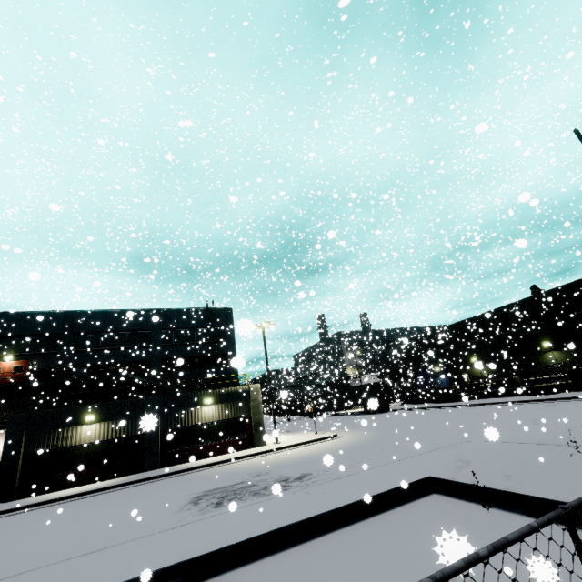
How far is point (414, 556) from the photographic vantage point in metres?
5.91

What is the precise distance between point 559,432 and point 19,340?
4018 cm

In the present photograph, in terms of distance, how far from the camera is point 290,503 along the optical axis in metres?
8.86

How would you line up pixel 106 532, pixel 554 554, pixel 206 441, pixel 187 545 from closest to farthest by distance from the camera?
pixel 554 554
pixel 187 545
pixel 106 532
pixel 206 441

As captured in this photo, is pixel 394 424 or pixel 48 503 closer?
pixel 48 503

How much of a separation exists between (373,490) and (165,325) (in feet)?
94.9

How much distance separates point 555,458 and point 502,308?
1464 inches

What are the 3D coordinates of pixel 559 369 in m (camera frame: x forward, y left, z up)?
(28.05, -25.90, -7.58)

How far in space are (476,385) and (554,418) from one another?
718 inches

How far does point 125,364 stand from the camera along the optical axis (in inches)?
1164

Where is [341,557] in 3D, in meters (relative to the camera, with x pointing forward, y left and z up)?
(6.32, -1.10, -5.80)

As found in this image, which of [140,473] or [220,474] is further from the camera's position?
[140,473]

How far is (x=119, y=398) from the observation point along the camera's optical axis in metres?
28.2

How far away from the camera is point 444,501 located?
27.4 feet

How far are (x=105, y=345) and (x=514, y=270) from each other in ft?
111

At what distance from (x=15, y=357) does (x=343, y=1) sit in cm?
3622

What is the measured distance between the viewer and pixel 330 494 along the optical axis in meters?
9.06

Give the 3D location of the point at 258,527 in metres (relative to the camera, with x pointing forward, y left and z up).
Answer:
(7.41, 0.82, -6.03)

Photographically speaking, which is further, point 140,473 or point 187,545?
point 140,473

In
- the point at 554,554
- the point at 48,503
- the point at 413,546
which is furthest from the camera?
the point at 48,503

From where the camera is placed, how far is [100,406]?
21.0 m

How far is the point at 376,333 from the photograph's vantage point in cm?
6328

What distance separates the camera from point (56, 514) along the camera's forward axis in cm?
1355
